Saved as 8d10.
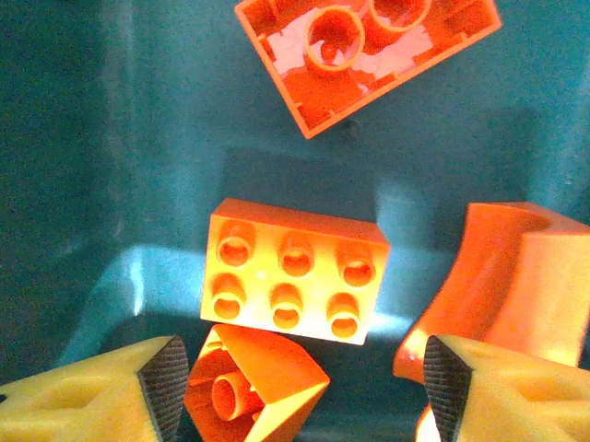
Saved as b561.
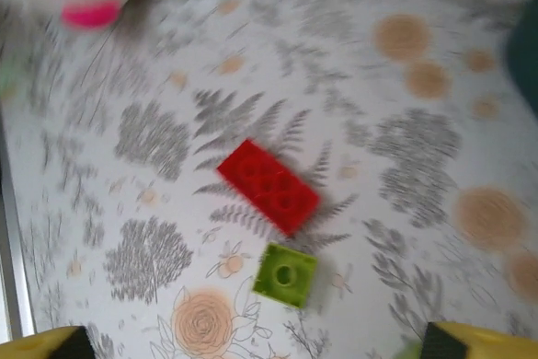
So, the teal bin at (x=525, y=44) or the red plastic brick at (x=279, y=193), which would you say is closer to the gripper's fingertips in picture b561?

The red plastic brick.

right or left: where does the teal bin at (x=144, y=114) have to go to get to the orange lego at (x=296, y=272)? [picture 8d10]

Right.

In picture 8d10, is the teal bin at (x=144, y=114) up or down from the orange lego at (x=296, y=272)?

Up.

